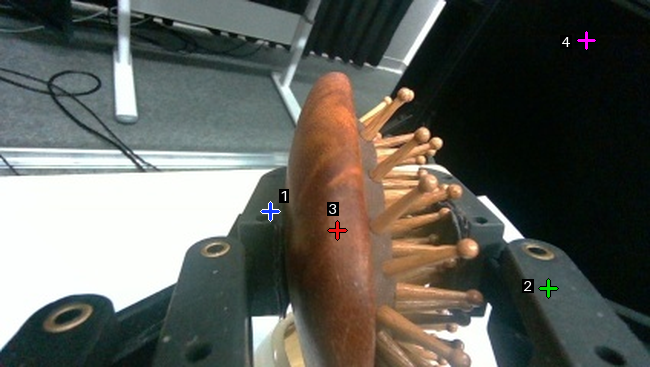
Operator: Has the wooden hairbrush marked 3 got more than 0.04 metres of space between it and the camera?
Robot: Yes.
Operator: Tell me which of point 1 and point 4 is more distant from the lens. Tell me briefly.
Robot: That's point 4.
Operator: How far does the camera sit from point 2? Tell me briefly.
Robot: Roughly 0.061 metres from the viewpoint.
